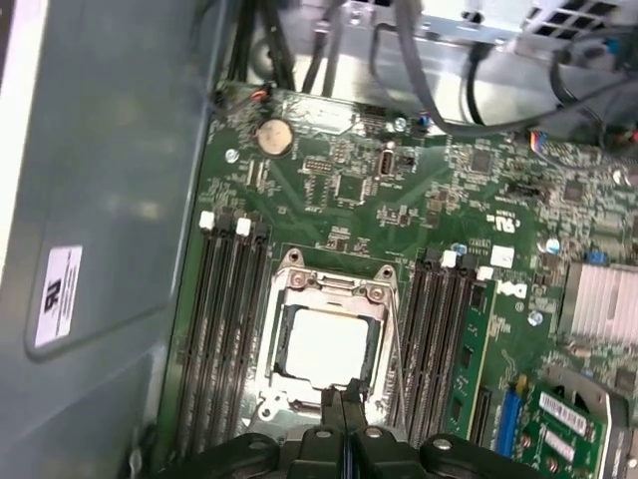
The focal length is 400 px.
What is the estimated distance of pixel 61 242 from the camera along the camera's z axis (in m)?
0.119

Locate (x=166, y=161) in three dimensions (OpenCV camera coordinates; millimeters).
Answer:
(-73, -40, 190)

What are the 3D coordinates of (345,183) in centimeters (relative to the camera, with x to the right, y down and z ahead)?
(1.6, -3.7, 23.5)

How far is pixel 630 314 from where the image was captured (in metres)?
0.227

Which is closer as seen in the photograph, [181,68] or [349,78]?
[181,68]

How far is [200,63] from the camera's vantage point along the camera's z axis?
0.684ft

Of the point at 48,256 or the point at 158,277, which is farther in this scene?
the point at 158,277

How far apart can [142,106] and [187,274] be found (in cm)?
10.7

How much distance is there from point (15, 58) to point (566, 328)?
0.891 feet

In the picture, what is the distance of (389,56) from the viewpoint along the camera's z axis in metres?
0.248

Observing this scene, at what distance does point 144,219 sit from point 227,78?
11.7 cm

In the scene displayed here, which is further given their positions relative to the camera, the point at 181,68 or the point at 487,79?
the point at 487,79

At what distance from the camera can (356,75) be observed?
24.8cm

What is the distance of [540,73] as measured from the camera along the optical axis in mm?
249

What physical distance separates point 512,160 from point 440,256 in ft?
0.252

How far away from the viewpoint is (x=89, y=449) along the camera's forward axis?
0.165 m

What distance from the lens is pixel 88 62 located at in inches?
4.59

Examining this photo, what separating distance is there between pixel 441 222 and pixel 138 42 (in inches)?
7.00

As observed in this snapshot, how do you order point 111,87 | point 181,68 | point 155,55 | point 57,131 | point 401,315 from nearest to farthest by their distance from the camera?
point 57,131 < point 111,87 < point 155,55 < point 181,68 < point 401,315

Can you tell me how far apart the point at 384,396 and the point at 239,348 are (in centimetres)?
9.1

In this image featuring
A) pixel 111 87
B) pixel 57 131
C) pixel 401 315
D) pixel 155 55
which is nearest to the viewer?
pixel 57 131

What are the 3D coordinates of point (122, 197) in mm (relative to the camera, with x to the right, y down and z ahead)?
(-76, -19, 153)

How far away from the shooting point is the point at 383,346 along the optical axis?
23.3 cm
